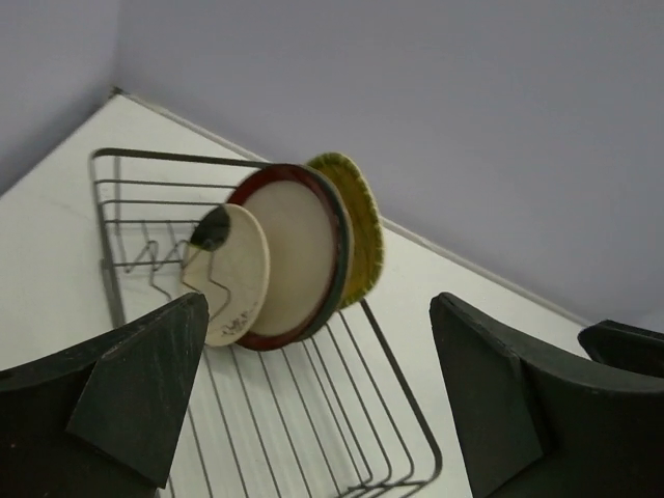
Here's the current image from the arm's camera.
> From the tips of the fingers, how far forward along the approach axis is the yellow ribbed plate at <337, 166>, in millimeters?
254
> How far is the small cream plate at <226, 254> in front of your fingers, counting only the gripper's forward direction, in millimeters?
188
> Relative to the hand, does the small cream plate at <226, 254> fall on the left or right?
left
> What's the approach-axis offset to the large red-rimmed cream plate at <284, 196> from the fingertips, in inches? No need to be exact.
10
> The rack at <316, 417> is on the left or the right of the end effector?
left
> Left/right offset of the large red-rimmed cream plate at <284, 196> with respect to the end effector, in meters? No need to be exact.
0.05 to the left
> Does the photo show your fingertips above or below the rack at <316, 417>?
above
